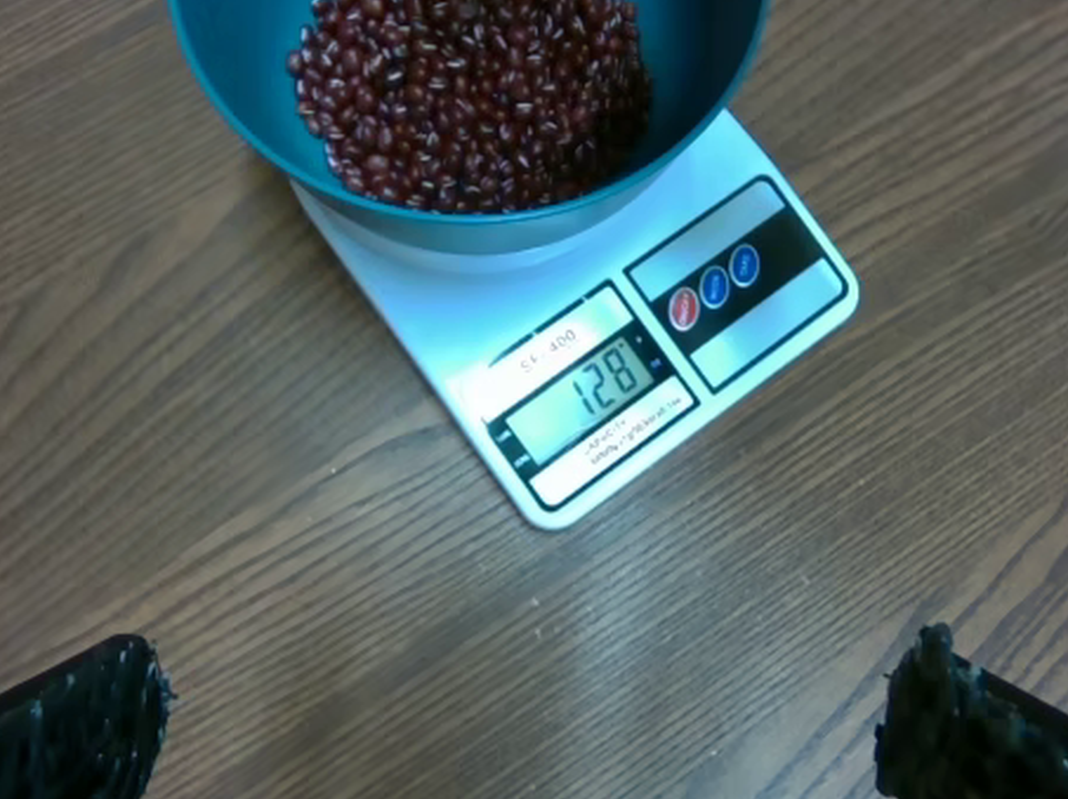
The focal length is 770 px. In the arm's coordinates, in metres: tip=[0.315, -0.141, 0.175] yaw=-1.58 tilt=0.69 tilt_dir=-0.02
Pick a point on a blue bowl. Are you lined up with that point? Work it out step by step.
Blue bowl: at (239, 20)
Spot straight below the gripper: (527, 624)
Gap right in the image ≈ -0.093 m
Gap up in the image ≈ 0.181 m
Image right, in the arm's axes = (cos(yaw), sin(yaw)) = (cos(-1.58), sin(-1.58)) = (-0.009, -1.000)
Image up, in the arm's axes = (-sin(yaw), cos(yaw)) = (1.000, -0.009)
Move = gap right × image right + gap up × image up = -0.093 × (-0.009, -1.000) + 0.181 × (1.000, -0.009) = (0.182, 0.091) m
New position = tip + move = (0.315, -0.141) + (0.182, 0.091) = (0.497, -0.050) m
Length of the move = √(0.182² + 0.091²) = 0.203 m
Lined up (within 0.02 m)? 0.203 ≥ 0.02, so no
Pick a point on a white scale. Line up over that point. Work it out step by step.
White scale: at (590, 345)
Spot straight below the gripper: (527, 624)
Gap right in the image ≈ 0.020 m
Gap up in the image ≈ 0.097 m
Image right, in the arm's axes = (cos(yaw), sin(yaw)) = (cos(-1.58), sin(-1.58)) = (-0.009, -1.000)
Image up, in the arm's axes = (-sin(yaw), cos(yaw)) = (1.000, -0.009)
Move = gap right × image right + gap up × image up = 0.020 × (-0.009, -1.000) + 0.097 × (1.000, -0.009) = (0.097, -0.021) m
New position = tip + move = (0.315, -0.141) + (0.097, -0.021) = (0.412, -0.162) m
Length of the move = √(0.097² + (-0.021)²) = 0.099 m
Lined up before moving (within 0.02 m)? 0.099 ≥ 0.02, so no
